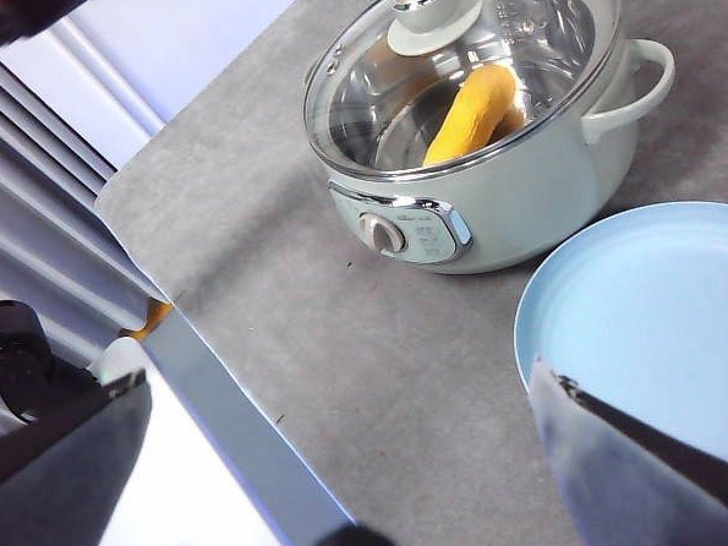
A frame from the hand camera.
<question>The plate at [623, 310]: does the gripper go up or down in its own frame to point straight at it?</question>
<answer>For pointing at the plate at [623, 310], the required vertical shift in the gripper's own frame is down.</answer>
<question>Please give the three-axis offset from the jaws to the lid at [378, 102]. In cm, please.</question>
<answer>Estimate: 3.0 centimeters right, 4.0 centimeters up and 40.0 centimeters forward.</answer>
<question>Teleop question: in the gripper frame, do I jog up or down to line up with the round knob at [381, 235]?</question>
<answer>To aim directly at the round knob at [381, 235], the end effector must shift, in its own frame, down.</answer>
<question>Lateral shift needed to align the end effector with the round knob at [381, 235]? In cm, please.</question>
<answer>Looks like 2.7 centimeters right.</answer>
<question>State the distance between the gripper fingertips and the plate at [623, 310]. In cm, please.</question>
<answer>approx 31.3 centimeters</answer>
